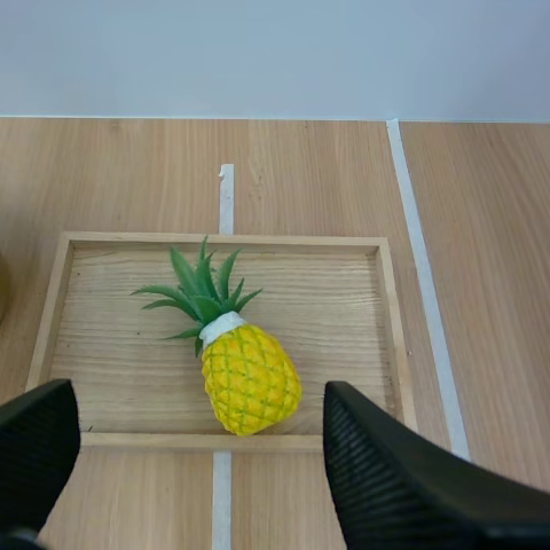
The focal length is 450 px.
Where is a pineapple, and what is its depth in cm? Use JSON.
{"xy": [251, 377], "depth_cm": 26.4}
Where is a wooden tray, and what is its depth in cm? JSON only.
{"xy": [328, 303], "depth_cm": 35.0}
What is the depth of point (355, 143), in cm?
43.7
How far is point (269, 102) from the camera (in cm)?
43.2
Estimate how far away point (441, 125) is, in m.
0.450
